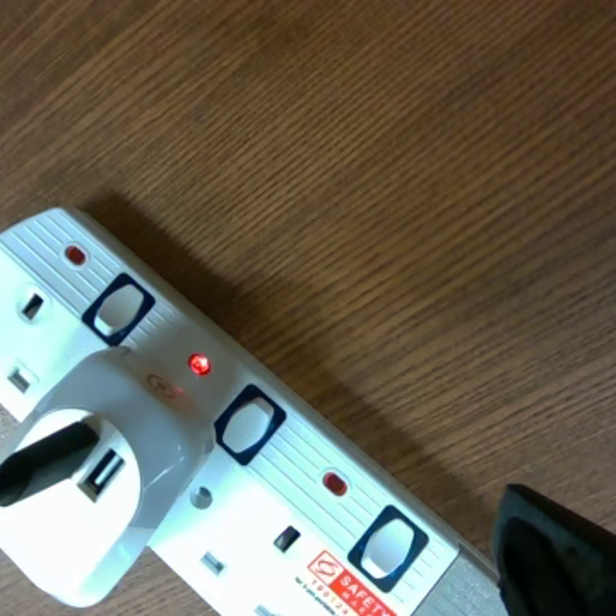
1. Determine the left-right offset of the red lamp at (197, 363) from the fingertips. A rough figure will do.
That's 1 cm left.
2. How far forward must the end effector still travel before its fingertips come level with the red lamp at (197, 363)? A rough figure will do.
8 cm.
